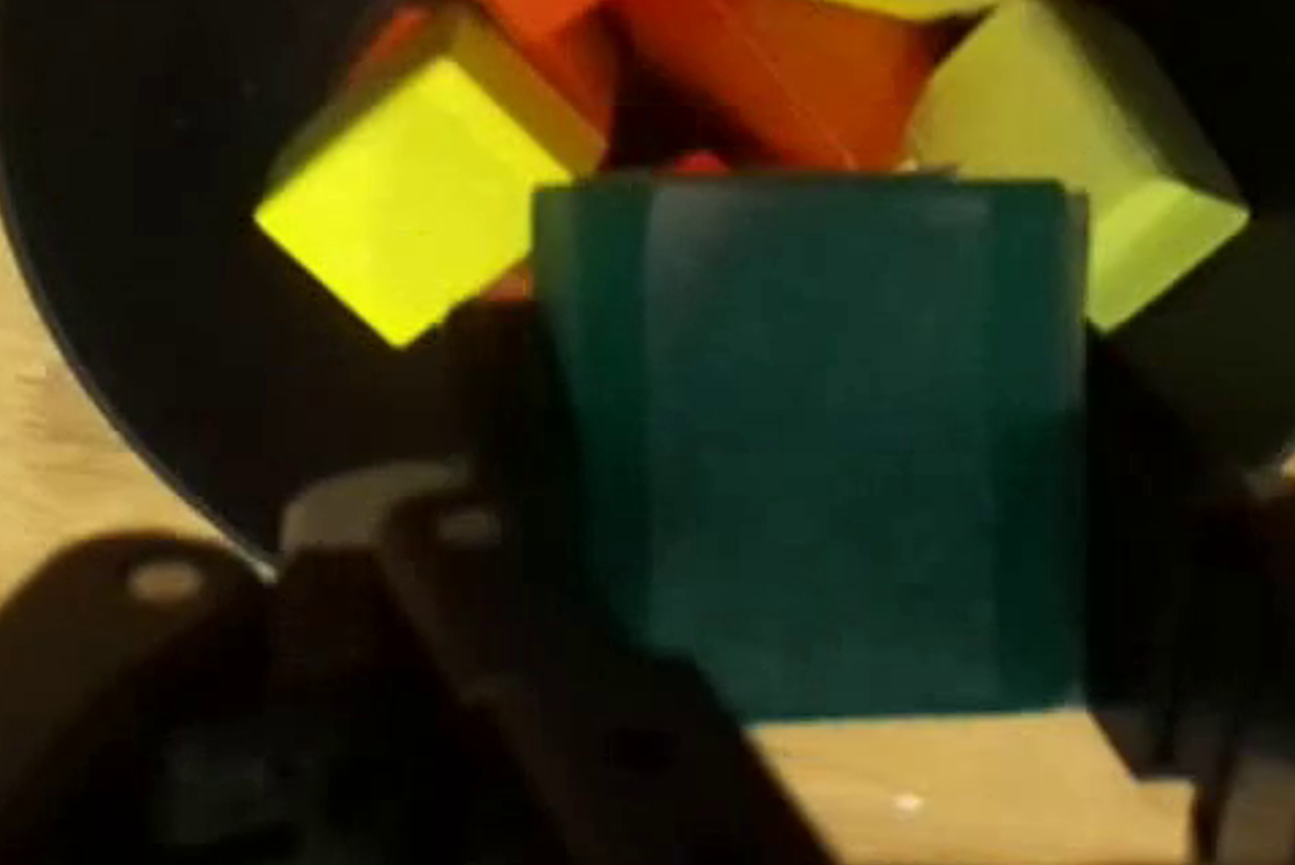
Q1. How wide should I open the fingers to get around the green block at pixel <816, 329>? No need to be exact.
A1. 4 centimeters

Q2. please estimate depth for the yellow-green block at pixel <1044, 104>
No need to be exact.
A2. 25 centimeters

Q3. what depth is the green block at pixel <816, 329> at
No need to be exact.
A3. 14 centimeters

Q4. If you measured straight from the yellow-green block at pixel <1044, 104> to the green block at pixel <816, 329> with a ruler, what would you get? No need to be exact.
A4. 12 centimeters

